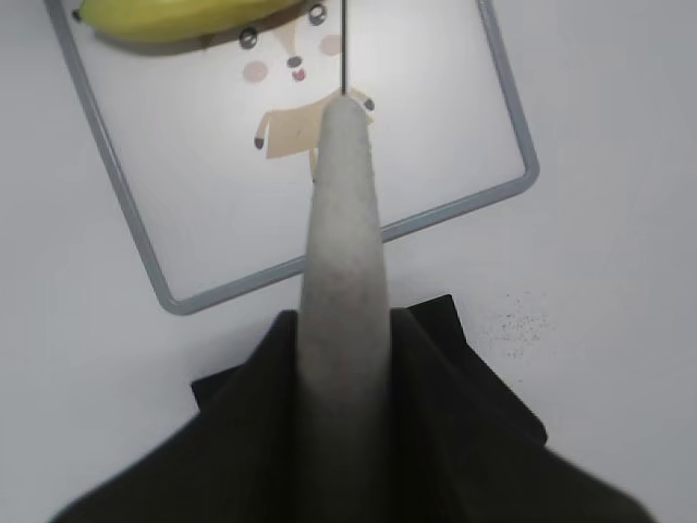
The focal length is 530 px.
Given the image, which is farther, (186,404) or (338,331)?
(186,404)

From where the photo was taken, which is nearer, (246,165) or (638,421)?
(246,165)

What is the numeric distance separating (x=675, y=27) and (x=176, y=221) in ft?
0.938

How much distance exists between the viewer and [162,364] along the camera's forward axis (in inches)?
12.01

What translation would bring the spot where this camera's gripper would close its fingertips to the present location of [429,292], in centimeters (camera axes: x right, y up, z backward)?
(4.6, -0.4, -18.1)

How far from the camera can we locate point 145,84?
282mm

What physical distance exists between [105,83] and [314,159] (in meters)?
0.116

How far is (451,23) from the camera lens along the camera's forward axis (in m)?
0.280

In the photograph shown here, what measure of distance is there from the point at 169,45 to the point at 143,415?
20.5 cm

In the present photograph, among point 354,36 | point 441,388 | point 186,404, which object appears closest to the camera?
point 441,388

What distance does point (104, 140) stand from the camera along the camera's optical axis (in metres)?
0.286

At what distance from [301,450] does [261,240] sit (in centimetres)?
21.0

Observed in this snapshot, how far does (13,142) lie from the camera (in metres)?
0.289

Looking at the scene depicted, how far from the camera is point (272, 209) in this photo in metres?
0.290

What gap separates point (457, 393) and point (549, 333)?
24.4 centimetres

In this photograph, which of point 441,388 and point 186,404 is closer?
point 441,388

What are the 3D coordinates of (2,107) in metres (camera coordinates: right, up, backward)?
(-0.185, 0.071, -0.286)

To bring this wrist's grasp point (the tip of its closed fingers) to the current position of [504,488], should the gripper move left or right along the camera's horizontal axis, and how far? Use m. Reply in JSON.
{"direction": "right", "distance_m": 0.018}

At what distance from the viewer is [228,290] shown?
0.295 metres

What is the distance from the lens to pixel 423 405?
0.080 metres

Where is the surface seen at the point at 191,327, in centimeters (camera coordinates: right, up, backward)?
(-9.0, -4.9, -30.3)

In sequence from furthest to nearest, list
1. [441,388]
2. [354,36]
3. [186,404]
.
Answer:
[186,404] > [354,36] > [441,388]

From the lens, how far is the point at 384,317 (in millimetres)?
98

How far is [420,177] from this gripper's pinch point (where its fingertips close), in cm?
18.2

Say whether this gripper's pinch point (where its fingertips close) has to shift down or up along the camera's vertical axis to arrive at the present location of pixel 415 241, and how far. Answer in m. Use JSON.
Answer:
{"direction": "up", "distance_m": 0.025}

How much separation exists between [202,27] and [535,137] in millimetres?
182

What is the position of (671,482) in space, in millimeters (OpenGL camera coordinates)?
(189, -142, -318)
